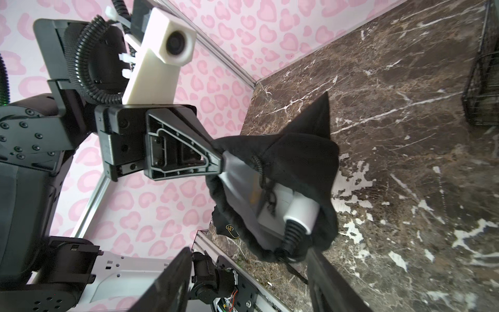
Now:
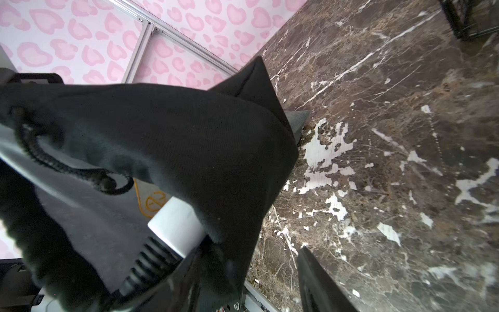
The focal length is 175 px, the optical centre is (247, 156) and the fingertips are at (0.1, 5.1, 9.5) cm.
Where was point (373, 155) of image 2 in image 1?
[389, 196]
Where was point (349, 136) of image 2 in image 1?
[370, 175]
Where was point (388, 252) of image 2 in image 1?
[396, 275]
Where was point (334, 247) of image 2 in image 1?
[349, 264]
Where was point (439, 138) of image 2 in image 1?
[444, 194]
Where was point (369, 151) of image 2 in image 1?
[386, 191]
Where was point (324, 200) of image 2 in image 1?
[342, 224]
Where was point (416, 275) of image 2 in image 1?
[417, 295]
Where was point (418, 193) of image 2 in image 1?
[424, 234]
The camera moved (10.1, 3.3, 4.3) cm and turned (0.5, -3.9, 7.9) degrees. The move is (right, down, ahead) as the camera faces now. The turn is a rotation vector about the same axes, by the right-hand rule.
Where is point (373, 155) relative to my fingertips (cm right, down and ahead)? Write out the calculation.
Match in image 1: (389, 196)
Lens distortion: small
With the camera's turn undone = (389, 196) rotated by (-0.5, 3.9, -7.9) degrees = (415, 178)
Shift in x = 415 - 373 = 42 px
Pixels from centre = 415 - 247 = 168 px
Depth = (focal length × move right - pixels from centre × move ahead) / shift = (175 × 10.1 - 168 × 4.3) / 42 = (1767.5 - 722.4) / 42 = 1045.1 / 42 = 24.9 cm
Right of the camera = (x - centre x) × depth / focal length = (373 - 247) × 24.9 / 175 = 17.9 cm
Down from the camera = (y - centre y) × depth / focal length = (155 - 156) × 24.9 / 175 = -0.1 cm
Offset = (right, down, depth) - fingertips = (17.9, -0.1, 24.9) - (0.1, 5.1, 9.5) = (17.8, -5.2, 15.4) cm
Between the fingers? no
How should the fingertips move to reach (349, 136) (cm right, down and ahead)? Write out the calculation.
Match in image 1: (370, 175)
Lens distortion: small
With the camera's turn undone = (370, 175) rotated by (-0.5, 3.9, -7.9) degrees = (390, 159)
Shift in x = 390 - 349 = 41 px
Pixels from centre = 390 - 247 = 143 px
Depth = (focal length × move right - pixels from centre × move ahead) / shift = (175 × 10.1 - 143 × 4.3) / 41 = (1767.5 - 614.9) / 41 = 1152.6 / 41 = 28.1 cm
Right of the camera ≈ 16.5 cm
Down from the camera ≈ -3.0 cm
Offset = (right, down, depth) - fingertips = (16.5, -3.0, 28.1) - (0.1, 5.1, 9.5) = (16.4, -8.1, 18.6) cm
Between the fingers? no
